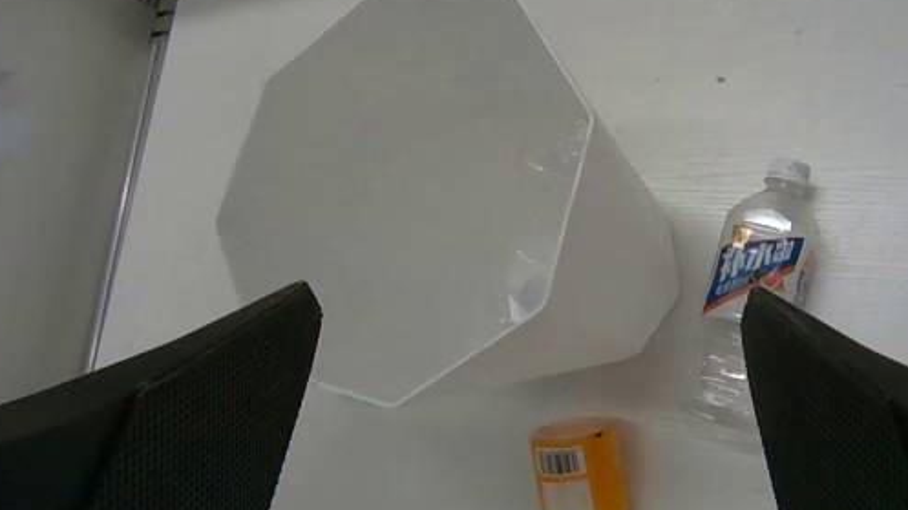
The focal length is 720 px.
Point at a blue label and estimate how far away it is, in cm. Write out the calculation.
Location: (749, 262)
Edges: (714, 268), (785, 280)
Size in pixels = sqrt((785 - 714)**2 + (280 - 268)**2) = 72 px
True size ~ 4.8 cm
Distance = focal length * true size / size in pixels = 720 * 4.8 / 72 = 48.0 cm
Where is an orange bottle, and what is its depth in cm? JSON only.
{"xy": [580, 470], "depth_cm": 50.3}
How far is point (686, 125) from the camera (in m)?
0.605
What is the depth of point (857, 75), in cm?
55.8
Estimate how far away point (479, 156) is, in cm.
48.9
